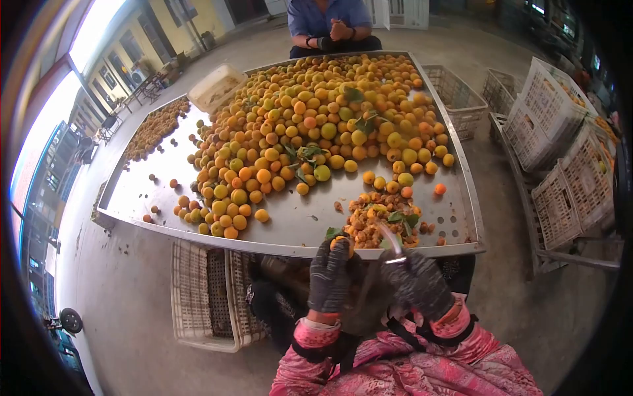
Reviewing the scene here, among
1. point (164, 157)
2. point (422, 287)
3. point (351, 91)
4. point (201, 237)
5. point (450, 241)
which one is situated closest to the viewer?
point (422, 287)

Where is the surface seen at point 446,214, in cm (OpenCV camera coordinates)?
(33.5, 6.9, 46.5)

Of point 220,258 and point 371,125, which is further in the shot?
point 220,258

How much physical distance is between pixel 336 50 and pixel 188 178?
94.0cm

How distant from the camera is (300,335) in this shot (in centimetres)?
26.4

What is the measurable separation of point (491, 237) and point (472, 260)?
458 mm

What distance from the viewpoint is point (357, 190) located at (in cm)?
58.7

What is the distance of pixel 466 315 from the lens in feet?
0.66

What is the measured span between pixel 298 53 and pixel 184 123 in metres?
0.79

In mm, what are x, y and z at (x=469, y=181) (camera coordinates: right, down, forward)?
(404, -19, 441)

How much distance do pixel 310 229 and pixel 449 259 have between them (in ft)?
1.20

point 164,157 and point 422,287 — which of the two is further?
point 164,157

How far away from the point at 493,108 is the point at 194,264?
2.09 m

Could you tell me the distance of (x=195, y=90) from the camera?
93.5cm

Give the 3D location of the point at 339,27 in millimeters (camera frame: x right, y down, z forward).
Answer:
(84, -728, 704)

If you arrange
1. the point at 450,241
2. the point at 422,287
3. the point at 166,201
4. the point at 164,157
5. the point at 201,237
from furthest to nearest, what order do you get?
the point at 164,157, the point at 166,201, the point at 201,237, the point at 450,241, the point at 422,287

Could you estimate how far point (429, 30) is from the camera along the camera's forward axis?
6.121 ft

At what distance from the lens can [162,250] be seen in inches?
40.83

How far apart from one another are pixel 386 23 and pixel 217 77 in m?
2.11

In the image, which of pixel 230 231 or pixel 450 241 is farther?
pixel 230 231

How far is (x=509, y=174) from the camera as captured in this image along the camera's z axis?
0.70m

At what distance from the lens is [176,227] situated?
610 mm

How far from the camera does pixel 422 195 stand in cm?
53.3
